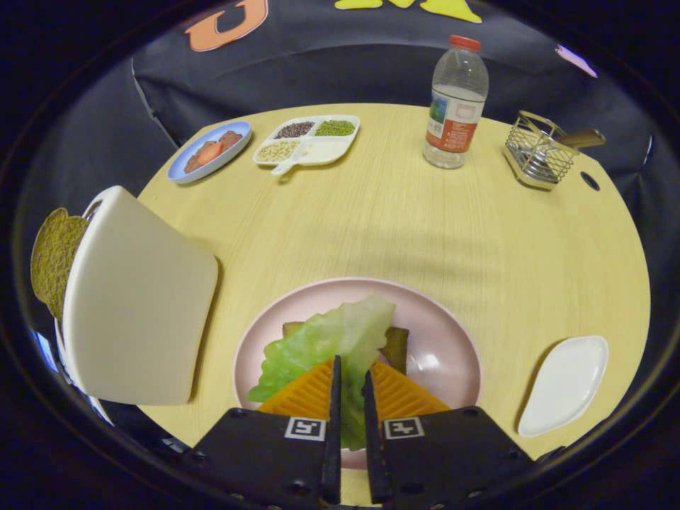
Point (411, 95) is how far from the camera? around 42.7cm
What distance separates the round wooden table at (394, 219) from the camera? around 24.2cm
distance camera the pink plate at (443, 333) around 15.8cm
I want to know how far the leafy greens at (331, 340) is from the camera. around 14.9cm
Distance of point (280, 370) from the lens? around 14.3cm
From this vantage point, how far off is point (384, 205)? around 25.4cm
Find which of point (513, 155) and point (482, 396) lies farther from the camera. point (513, 155)
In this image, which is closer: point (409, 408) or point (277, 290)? point (409, 408)
